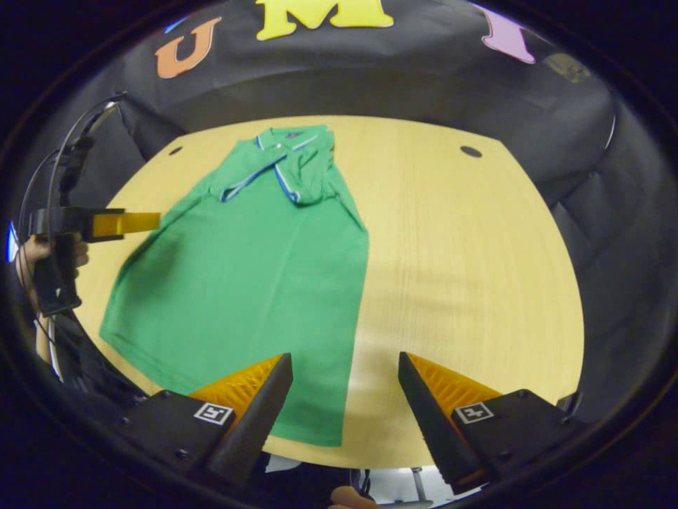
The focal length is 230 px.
[request] Could you check if point 323,305 is closer to the camera than 20 inches? Answer yes or no.
[reply] yes
[request] Checking: how far is point 252,334 from my camera right now, in inches? No need to be exact.
[reply] around 8 inches
[request] How far into the scene is point 436,141, counting from the camera, in inches? No need to be exact.
[reply] around 17 inches
[request] What distance is there between point 252,334 and point 232,257, in inches? No need to be exact.
[reply] around 4 inches
